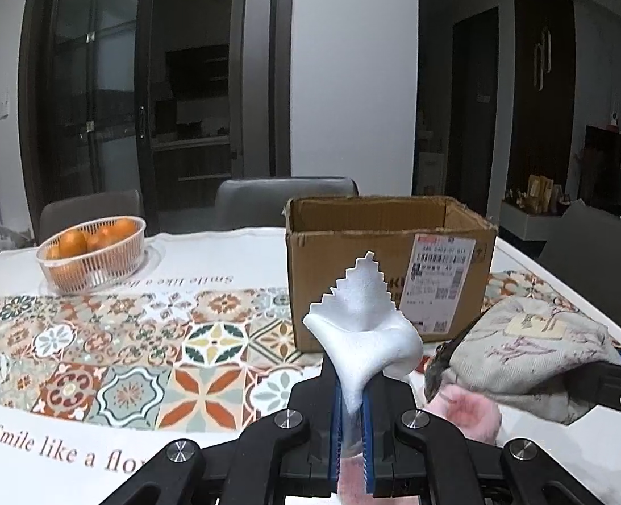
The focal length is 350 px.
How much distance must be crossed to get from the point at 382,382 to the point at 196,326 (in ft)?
1.36

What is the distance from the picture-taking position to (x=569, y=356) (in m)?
0.10

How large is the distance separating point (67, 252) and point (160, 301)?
25.3 cm

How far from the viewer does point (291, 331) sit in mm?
446

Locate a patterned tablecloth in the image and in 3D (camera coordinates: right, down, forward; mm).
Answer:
(71, 360), at (-330, 140, 378)

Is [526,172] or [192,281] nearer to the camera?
[192,281]

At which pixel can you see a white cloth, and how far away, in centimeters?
(363, 326), 10.8 centimeters

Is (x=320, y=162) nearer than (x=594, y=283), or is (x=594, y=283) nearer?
(x=594, y=283)

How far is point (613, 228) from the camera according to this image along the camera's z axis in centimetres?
48.2

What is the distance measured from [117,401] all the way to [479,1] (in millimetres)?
3635

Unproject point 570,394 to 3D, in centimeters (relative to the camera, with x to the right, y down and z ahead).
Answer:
(10.4, 5.8, 10.4)

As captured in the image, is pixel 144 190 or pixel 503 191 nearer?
pixel 144 190

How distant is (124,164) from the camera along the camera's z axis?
64.09 inches

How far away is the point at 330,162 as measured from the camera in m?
1.58

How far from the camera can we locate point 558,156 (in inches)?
90.61

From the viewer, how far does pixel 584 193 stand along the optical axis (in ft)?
7.27

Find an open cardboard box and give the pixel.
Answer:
(389, 263)

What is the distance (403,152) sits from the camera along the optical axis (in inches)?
62.01

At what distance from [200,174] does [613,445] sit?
3648 millimetres

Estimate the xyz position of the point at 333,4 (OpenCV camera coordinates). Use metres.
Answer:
(0.068, -1.116, 1.288)
